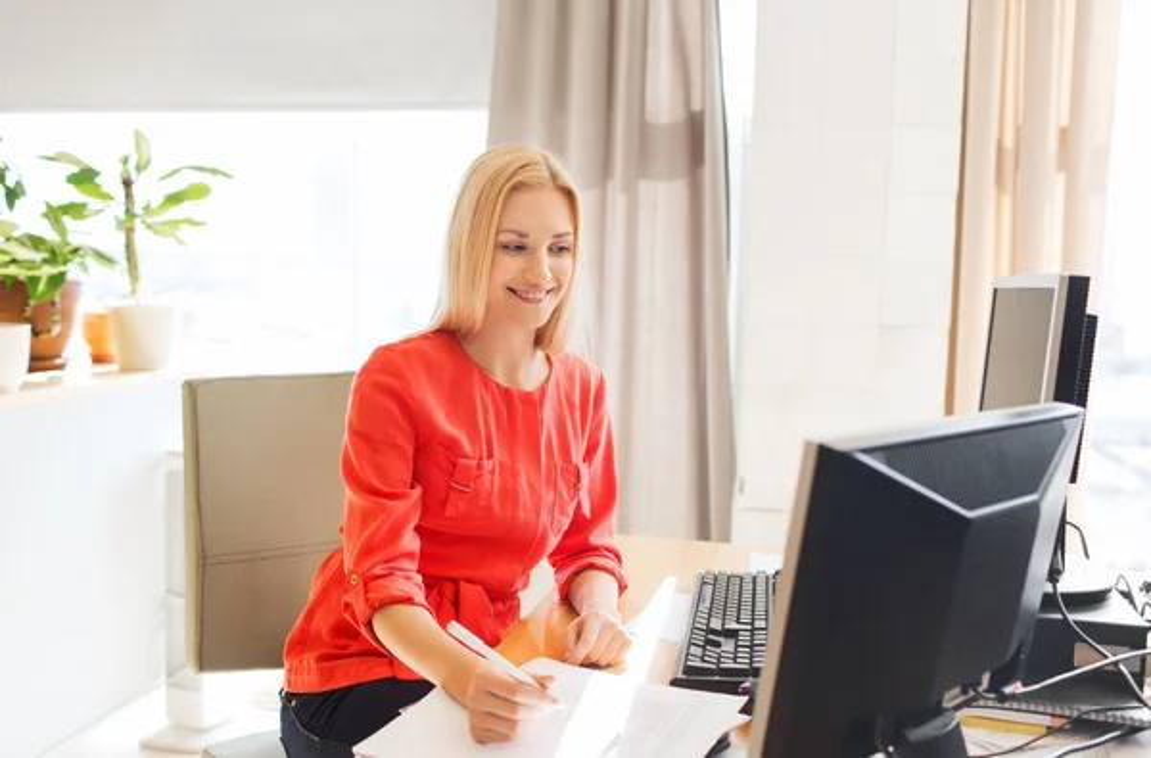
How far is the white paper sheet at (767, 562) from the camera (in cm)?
172.5
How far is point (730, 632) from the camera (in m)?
1.291
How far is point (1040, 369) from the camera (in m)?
1.265
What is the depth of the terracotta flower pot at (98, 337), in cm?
275.0
